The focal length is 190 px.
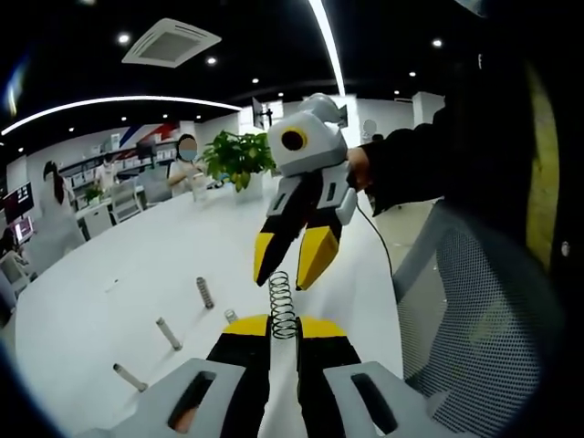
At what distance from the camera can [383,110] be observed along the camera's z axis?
3.67 m

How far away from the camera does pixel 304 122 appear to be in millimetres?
164

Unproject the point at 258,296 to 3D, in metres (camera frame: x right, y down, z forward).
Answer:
(-0.047, 0.113, 0.301)

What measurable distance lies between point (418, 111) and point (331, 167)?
4388 mm

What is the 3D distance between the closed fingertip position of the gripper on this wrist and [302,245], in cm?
5.5

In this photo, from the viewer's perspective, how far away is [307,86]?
3.88 meters

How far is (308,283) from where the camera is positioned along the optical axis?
0.435ft

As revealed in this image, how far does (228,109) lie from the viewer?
5.08m

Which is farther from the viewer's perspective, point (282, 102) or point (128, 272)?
point (282, 102)

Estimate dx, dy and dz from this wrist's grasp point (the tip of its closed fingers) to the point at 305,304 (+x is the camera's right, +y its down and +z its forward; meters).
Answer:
(0.024, 0.059, 0.162)

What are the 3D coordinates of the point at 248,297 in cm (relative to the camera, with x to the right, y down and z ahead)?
(-6.3, 11.6, 29.8)

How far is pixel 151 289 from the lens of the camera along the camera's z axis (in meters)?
0.31

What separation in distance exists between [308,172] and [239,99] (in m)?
5.54

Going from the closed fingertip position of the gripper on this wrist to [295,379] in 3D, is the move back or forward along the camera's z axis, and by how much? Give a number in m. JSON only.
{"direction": "forward", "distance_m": 0.050}

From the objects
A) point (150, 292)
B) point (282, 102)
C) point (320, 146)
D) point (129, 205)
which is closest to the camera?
point (320, 146)

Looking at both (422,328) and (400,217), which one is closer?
(422,328)

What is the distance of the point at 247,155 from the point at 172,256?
1.625ft

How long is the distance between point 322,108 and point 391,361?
298 mm

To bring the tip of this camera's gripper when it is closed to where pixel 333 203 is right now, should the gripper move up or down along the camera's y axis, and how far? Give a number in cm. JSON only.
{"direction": "up", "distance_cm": 7.8}

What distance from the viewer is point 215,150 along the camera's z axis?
74.3 cm

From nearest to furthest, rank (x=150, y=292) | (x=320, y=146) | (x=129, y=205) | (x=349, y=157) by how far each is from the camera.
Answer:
(x=320, y=146) < (x=349, y=157) < (x=150, y=292) < (x=129, y=205)

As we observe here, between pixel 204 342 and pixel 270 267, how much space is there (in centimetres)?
16.4

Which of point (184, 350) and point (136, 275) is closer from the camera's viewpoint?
point (184, 350)

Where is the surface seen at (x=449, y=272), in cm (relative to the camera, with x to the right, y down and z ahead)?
(22.5, 6.2, 19.1)

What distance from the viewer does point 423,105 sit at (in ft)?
8.08

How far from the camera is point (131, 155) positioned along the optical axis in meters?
3.48

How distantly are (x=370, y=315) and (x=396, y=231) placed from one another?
2.26 m
